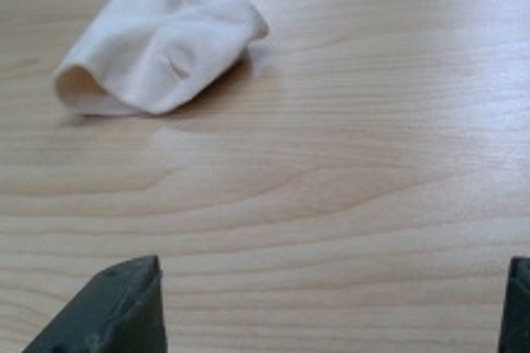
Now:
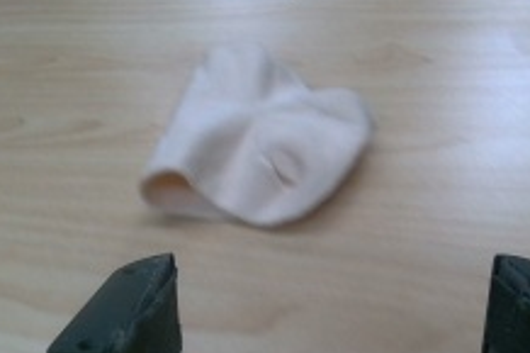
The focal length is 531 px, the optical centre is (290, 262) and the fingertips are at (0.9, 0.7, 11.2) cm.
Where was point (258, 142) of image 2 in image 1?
[159, 44]
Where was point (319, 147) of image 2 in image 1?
[209, 41]
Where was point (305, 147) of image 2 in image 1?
[196, 42]
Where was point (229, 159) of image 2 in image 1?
[135, 62]
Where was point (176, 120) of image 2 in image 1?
[88, 30]
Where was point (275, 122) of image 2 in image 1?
[175, 28]
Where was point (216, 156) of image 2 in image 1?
[123, 59]
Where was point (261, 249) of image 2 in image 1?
[160, 134]
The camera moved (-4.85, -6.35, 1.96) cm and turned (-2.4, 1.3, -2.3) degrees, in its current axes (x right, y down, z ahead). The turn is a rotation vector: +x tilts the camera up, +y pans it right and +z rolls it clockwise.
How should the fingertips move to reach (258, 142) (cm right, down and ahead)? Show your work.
Match in image 1: (159, 44)
Lens distortion: small
Corrected for the turn = (159, 44) rotated by (2.4, -1.3, 2.3) degrees = (153, 11)
Shift in y = 11 − 142 = -131 px
Pixels from centre = 11 − 262 = -251 px
Depth = (focal length × move down − pixels from centre × move ahead) ÷ shift = (531 × (-6.35) − (-251) × 1.96) ÷ (-131) = (-3371.85 − (-491.96)) ÷ (-131) = -2879.89 ÷ (-131) = 22.0 cm
Right of the camera = (x − centre x) × depth ÷ focal length = (258 − 290) × 22.0 ÷ 531 = -1.3 cm
Down from the camera = (y − centre y) × depth ÷ focal length = (142 − 262) × 22.0 ÷ 531 = -5.0 cm
From the fingertips = (right, down, depth) − fingertips = (-1.3, -5.0, 22.0) − (0.9, 0.7, 11.2) = (-2.2, -5.7, 10.8) cm
Between the fingers? no
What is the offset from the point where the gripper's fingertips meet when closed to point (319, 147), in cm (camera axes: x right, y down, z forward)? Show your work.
Match in image 1: (209, 41)
Lens distortion: small
Corrected for the turn = (209, 41) rotated by (2.4, -1.3, 2.3) degrees = (205, 10)
Shift in y = 10 − 147 = -137 px
Pixels from centre = 10 − 262 = -252 px
Depth = (focal length × move down − pixels from centre × move ahead) ÷ shift = (531 × (-6.35) − (-252) × 1.96) ÷ (-137) = (-3371.85 − (-493.92)) ÷ (-137) = -2877.93 ÷ (-137) = 21.0 cm
Right of the camera = (x − centre x) × depth ÷ focal length = (319 − 290) × 21.0 ÷ 531 = 1.1 cm
Down from the camera = (y − centre y) × depth ÷ focal length = (147 − 262) × 21.0 ÷ 531 = -4.5 cm
From the fingertips = (right, down, depth) − fingertips = (1.1, -4.5, 21.0) − (0.9, 0.7, 11.2) = (0.2, -5.2, 9.8) cm
Between the fingers? no
